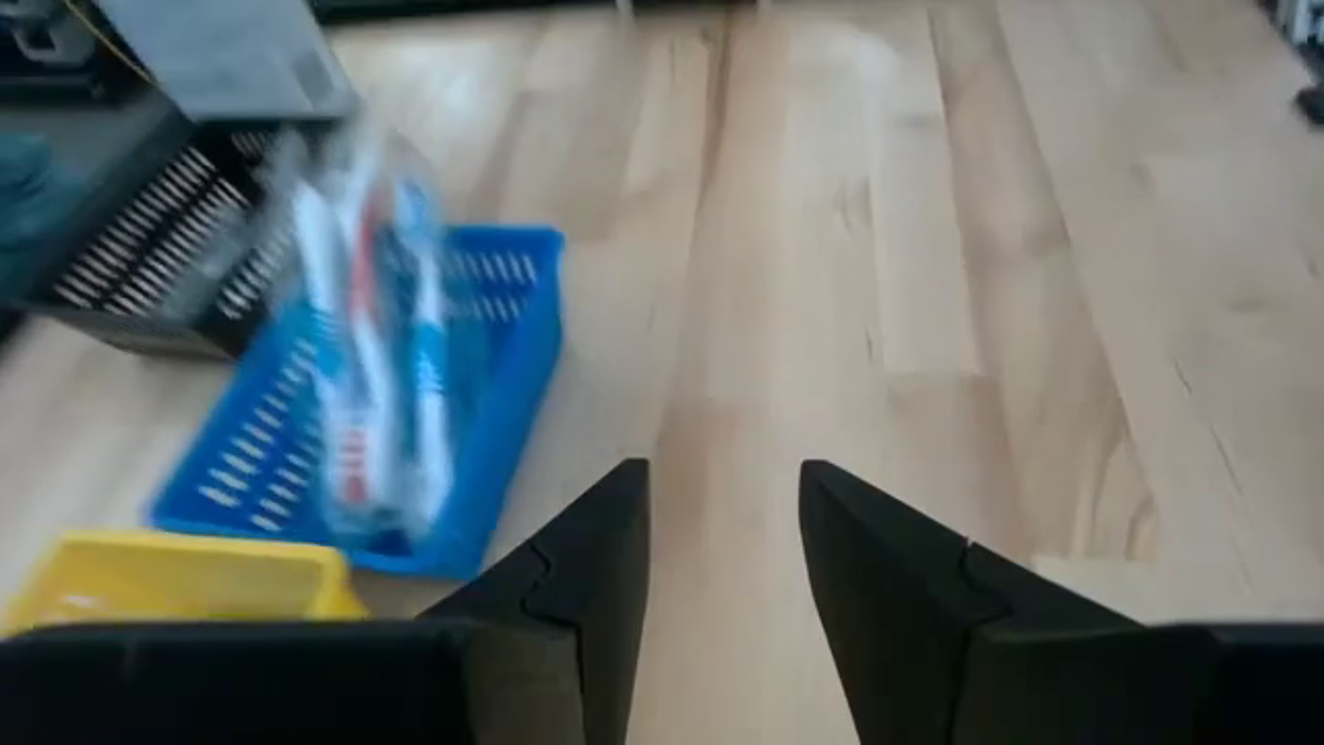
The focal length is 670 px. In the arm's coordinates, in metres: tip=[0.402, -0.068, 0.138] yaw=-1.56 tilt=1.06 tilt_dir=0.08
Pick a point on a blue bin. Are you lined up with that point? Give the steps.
Blue bin: at (245, 483)
Going straight down, the gripper lands at: (747, 719)
Gap right in the image ≈ -0.189 m
Gap up in the image ≈ 0.080 m
Image right, in the arm's axes = (cos(yaw), sin(yaw)) = (cos(-1.56), sin(-1.56)) = (0.011, -1.000)
Image up, in the arm's axes = (-sin(yaw), cos(yaw)) = (1.000, 0.011)
Move = gap right × image right + gap up × image up = -0.189 × (0.011, -1.000) + 0.080 × (1.000, 0.011) = (0.078, 0.190) m
Goal = tip + move = (0.402, -0.068) + (0.078, 0.190) = (0.480, 0.122) m
Distance to move = √(0.078² + 0.190²) = 0.205 m
Lined up (within 0.02 m)? 0.205 ≥ 0.02, so no
